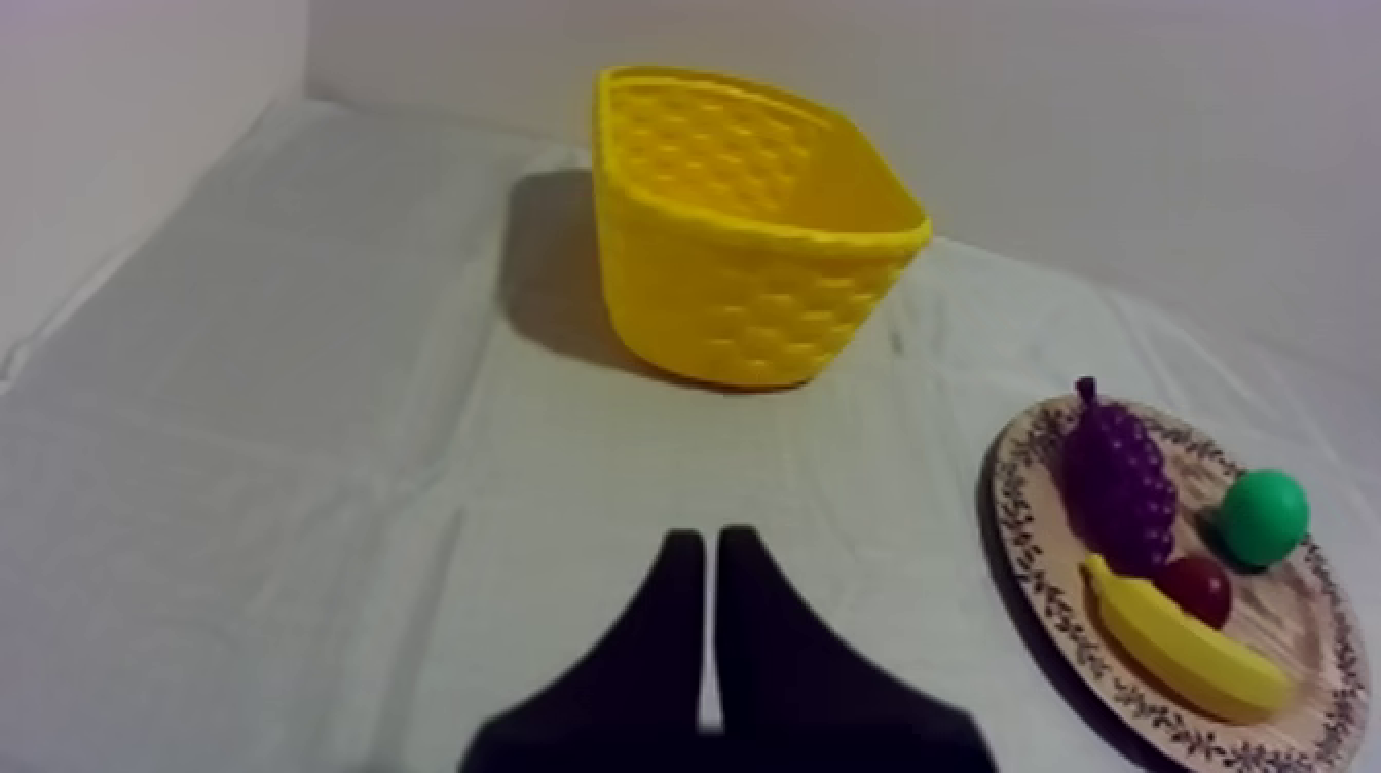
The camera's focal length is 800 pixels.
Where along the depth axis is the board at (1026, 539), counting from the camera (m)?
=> Its depth is about 0.41 meters.
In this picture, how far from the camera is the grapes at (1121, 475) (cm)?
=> Its depth is about 41 centimeters.
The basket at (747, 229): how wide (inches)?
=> Roughly 7 inches.
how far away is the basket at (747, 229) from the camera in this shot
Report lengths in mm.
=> It's about 375 millimeters away.
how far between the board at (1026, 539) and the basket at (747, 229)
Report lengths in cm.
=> Looks like 23 centimeters.
